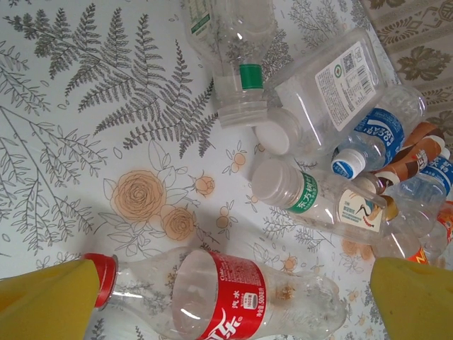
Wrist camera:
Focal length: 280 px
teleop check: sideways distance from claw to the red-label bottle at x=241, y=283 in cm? right by 0.6 centimetres
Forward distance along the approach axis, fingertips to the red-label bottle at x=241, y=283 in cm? 7.1 centimetres
